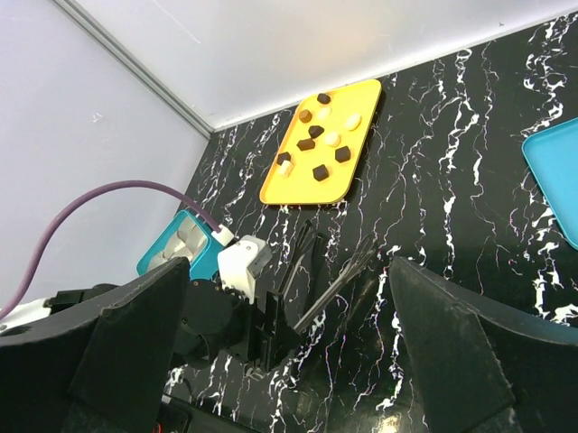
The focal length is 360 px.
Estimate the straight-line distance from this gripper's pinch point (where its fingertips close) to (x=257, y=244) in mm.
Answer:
273

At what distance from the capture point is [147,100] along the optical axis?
38.80 inches

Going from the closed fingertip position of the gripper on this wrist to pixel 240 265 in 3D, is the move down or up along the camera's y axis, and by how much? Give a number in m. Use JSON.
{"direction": "down", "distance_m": 0.033}

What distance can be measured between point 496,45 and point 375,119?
23.8cm

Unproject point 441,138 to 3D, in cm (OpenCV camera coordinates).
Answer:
(24.6, -13.6, 58.3)

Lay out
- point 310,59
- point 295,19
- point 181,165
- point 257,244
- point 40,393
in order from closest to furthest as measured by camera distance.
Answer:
point 40,393
point 257,244
point 295,19
point 310,59
point 181,165

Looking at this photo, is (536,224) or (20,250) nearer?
(536,224)

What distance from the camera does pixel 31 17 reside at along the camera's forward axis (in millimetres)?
782

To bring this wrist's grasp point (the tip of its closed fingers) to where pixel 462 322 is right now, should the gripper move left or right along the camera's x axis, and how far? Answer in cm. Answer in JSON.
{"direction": "right", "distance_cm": 4.3}

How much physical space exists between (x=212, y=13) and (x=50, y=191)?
54.0 centimetres

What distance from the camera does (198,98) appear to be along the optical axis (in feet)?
3.372

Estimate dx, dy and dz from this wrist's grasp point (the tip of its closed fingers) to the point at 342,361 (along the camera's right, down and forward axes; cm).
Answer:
(7.1, 17.5, 33.8)

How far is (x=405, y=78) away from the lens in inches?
27.96

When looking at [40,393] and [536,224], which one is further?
[536,224]

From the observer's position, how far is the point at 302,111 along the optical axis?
0.836 m

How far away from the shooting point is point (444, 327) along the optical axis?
0.097 meters

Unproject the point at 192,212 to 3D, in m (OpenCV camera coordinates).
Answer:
(-0.260, -0.021, 0.922)

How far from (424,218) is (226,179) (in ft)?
1.770

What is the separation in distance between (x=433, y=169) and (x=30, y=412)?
57.8 cm

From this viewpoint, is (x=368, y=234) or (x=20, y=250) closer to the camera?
(x=368, y=234)

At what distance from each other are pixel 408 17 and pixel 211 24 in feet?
1.390

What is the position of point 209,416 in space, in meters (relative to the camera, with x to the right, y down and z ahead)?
(-0.133, 0.315, 0.564)

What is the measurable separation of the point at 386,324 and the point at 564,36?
1.725 ft

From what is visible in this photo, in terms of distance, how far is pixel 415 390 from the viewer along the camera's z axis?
0.416 m

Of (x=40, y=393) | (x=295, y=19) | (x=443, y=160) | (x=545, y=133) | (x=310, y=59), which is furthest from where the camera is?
(x=310, y=59)

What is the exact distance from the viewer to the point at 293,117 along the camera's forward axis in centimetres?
84.5

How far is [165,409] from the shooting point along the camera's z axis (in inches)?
23.92
